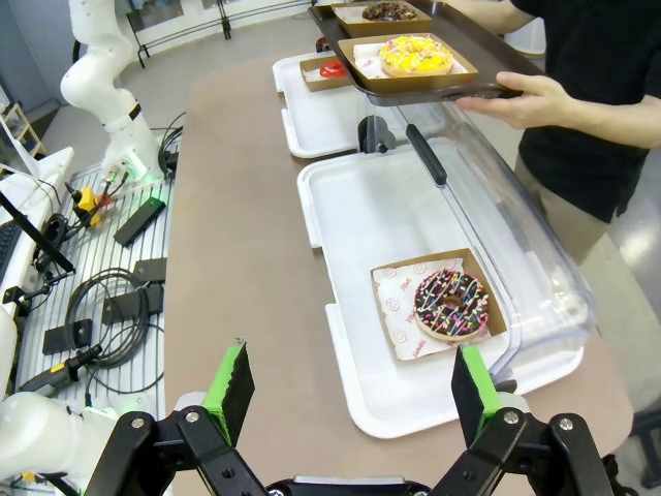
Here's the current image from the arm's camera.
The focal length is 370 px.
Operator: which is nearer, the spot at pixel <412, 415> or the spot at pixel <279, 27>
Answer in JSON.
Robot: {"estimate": "spot at pixel <412, 415>"}
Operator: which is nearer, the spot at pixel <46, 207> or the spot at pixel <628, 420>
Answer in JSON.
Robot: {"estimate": "spot at pixel <628, 420>"}
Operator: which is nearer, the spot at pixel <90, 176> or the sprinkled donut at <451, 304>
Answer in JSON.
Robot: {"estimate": "sprinkled donut at <451, 304>"}
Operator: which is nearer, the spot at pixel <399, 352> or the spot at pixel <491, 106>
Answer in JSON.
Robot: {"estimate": "spot at pixel <491, 106>"}
